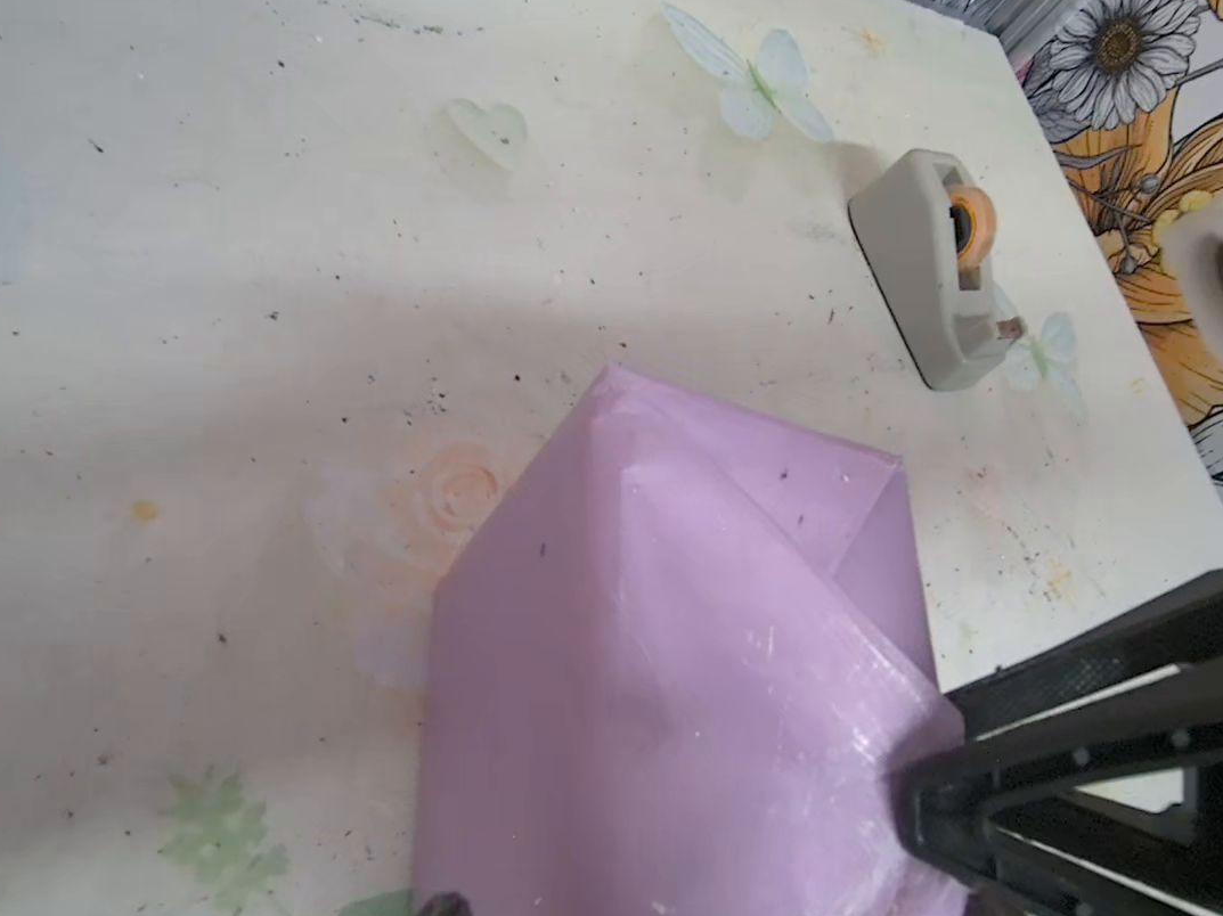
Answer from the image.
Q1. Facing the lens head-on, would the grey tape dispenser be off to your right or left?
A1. left

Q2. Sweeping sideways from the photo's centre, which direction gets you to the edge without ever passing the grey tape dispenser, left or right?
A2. left

